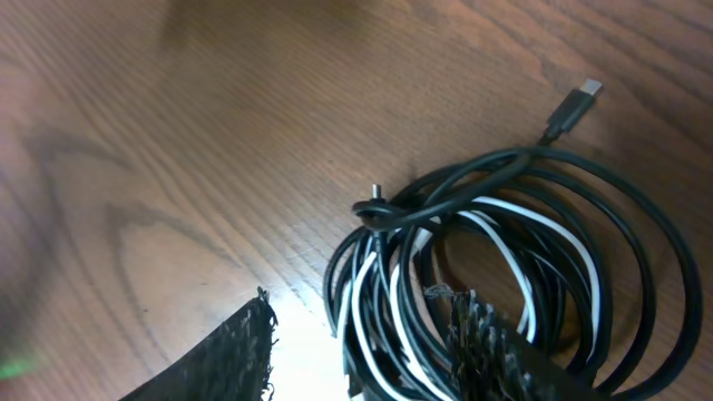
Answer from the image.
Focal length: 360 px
**Question:** Report the depth value at the spot at (158, 35). I need it in centimetres. No need to be exact. Answer in a sentence.
**Answer:** It's 26 cm away.

**Question:** distance from camera to the spot at (664, 260) (centimetres)? No need to be exact. Tell me briefly.
**Answer:** Close to 16 cm.

**Question:** Is the spot at (323, 36) or is the spot at (510, 260) the farther one from the camera? Answer in a sentence.
**Answer:** The spot at (323, 36) is the more distant one.

**Question:** Judging by depth only, is the spot at (99, 125) nearer to the viewer than the spot at (321, 368)? (Y/N)
**Answer:** N

**Question:** distance from camera to the spot at (54, 232) (centimetres)? No need to be exact. Answer in a sentence.
**Answer:** It's roughly 25 cm from the lens.

**Question:** how far is it the spot at (664, 260) to the spot at (323, 36)
I need it in centimetres. No need to be exact. Answer in a sentence.
**Answer:** I get 22 cm.

**Question:** dist the spot at (54, 232) to the spot at (510, 260) (centimetres)? No need to be exact. Tell me briefly.
**Answer:** Looks like 29 cm.

